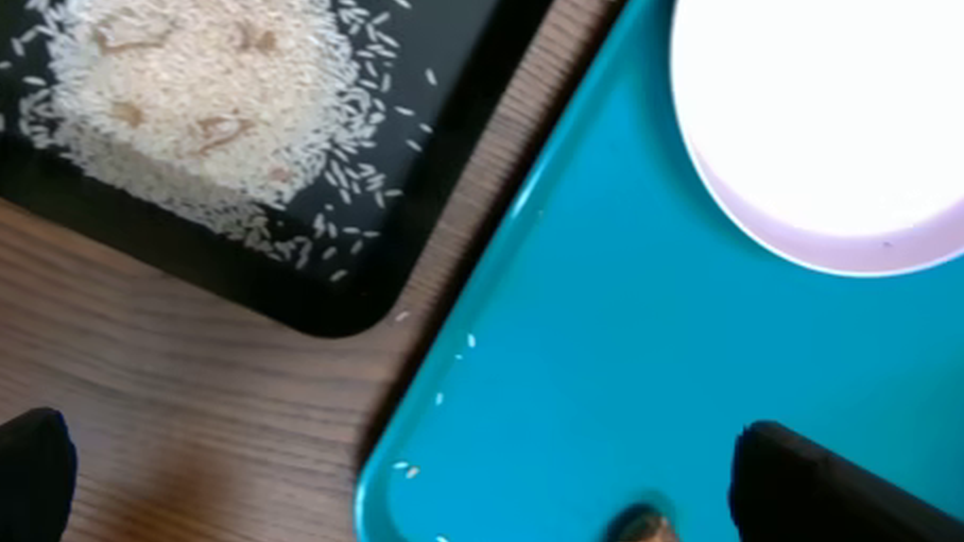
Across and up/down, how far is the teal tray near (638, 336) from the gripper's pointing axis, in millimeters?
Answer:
right by 102, down by 112
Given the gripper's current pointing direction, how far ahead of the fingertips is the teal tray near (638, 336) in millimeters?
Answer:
173
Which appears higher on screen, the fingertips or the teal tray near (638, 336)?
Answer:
the teal tray near (638, 336)
